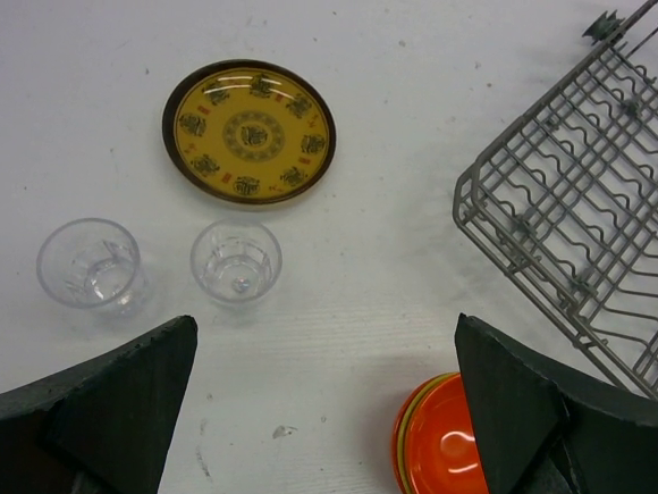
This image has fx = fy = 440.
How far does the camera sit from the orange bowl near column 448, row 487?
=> 30.6 centimetres
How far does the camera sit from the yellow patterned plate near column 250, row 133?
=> 40.3 centimetres
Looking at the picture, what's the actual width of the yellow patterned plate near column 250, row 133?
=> 15.0 centimetres
